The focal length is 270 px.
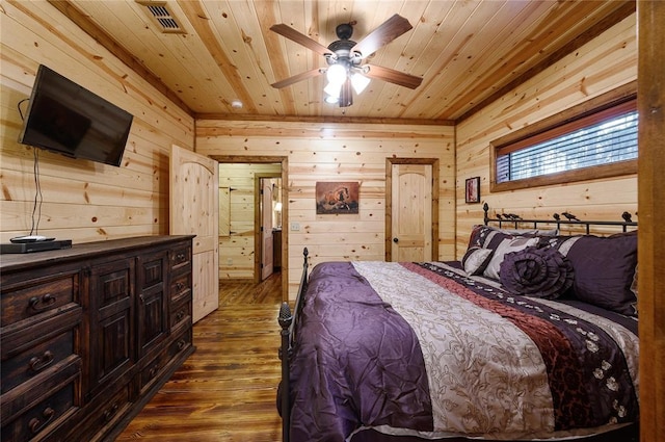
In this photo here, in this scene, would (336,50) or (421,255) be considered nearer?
(336,50)

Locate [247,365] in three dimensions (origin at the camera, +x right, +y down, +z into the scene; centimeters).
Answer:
(-72, 123, 225)

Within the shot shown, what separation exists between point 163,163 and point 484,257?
3.34 meters

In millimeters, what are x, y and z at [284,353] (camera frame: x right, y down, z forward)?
(-184, 504, 1013)

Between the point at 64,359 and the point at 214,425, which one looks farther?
the point at 214,425

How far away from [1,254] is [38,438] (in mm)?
829

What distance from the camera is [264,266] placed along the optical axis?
5.24 meters

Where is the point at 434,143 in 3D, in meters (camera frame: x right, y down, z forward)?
(1.51, -1.15, 3.91)

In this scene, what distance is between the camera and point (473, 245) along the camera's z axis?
101 inches

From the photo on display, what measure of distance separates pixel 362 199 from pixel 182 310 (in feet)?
8.41

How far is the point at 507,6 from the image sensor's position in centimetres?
179

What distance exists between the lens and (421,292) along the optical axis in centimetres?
166

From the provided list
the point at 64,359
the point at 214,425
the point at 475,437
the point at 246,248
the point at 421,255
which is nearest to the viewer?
the point at 475,437

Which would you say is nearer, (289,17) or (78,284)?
(78,284)

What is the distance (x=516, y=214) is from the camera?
9.02ft

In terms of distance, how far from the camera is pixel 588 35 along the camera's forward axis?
201cm

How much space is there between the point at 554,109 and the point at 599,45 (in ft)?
1.60

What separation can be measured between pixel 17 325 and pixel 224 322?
2.26 meters

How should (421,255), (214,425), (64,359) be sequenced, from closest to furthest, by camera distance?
1. (64,359)
2. (214,425)
3. (421,255)

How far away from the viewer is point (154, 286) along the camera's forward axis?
191cm

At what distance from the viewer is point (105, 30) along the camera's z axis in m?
2.04

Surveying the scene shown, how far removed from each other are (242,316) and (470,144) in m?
3.74

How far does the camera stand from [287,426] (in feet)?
3.39
